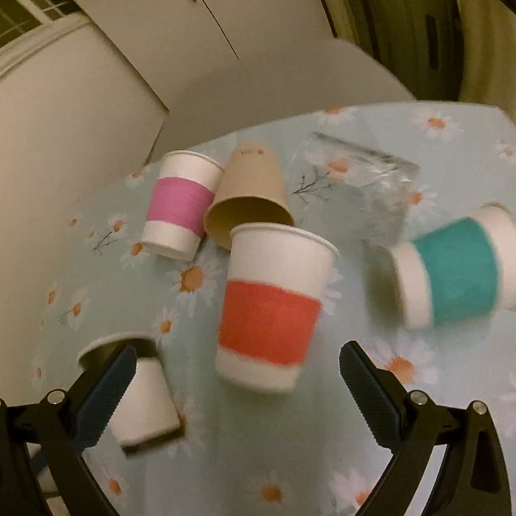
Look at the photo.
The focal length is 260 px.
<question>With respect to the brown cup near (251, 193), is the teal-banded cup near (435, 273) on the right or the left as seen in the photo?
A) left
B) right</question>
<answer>B</answer>
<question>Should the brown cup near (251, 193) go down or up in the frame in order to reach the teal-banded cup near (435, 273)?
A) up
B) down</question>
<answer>B</answer>
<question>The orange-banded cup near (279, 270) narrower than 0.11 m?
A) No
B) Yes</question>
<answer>B</answer>
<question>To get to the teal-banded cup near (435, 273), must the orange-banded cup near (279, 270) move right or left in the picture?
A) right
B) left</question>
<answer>A</answer>
